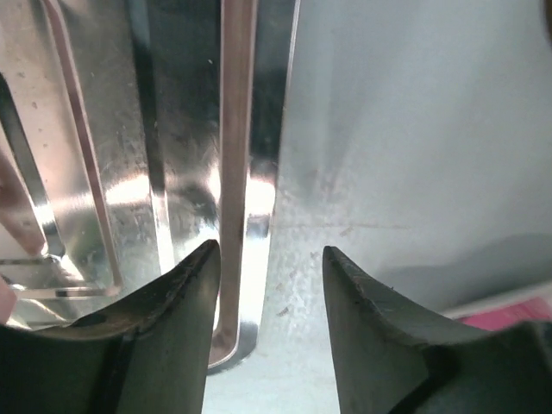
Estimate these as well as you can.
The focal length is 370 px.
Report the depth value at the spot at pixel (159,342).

7.5 centimeters or so.

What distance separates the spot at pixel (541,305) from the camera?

Depth: 18.7 centimeters.

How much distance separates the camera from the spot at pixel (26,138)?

12.3 centimeters or so.

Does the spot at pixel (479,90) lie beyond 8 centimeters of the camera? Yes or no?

Yes.

